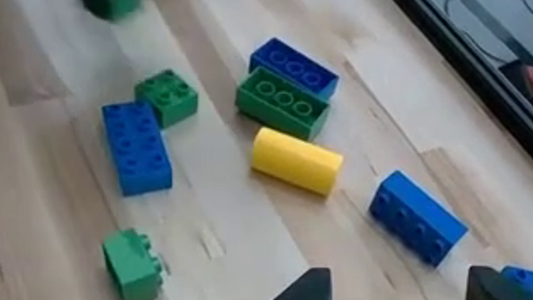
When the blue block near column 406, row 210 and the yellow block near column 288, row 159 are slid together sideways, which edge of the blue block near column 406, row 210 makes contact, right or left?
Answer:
Left
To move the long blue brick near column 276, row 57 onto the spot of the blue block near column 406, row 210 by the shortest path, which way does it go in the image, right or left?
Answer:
Right
